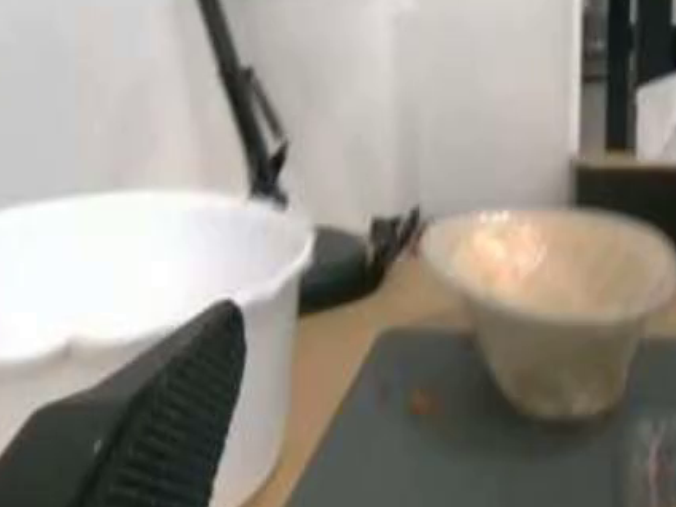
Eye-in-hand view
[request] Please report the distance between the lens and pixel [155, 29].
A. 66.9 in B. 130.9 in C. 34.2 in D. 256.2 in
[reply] C
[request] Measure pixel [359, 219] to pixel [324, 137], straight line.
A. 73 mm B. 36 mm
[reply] A
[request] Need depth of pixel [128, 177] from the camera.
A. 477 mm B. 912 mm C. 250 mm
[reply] B
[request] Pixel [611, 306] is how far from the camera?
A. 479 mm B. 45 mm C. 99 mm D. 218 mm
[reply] A
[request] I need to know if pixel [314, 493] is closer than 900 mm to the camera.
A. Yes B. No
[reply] A
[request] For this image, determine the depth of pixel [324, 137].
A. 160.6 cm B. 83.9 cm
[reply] B
